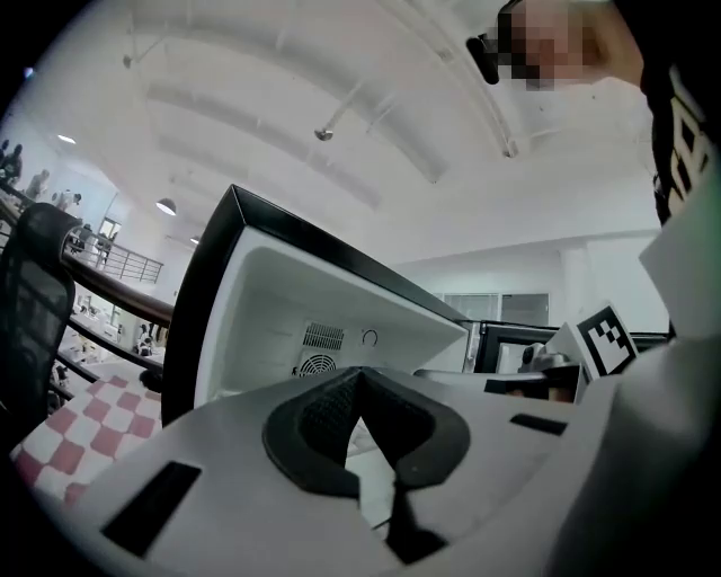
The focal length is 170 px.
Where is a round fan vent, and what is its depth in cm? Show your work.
Pixel: (319, 363)
Edge pixels: (300, 367), (334, 360)
Span in pixels = sqrt((334 - 300)^2 + (367 - 360)^2) = 35 px
Real span: about 6.6 cm
Depth = focal length * real span / span in pixels = 170 * 6.6 / 35 = 32.1 cm
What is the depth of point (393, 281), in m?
0.15
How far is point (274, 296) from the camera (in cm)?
27.1
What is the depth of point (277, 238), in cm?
9.4
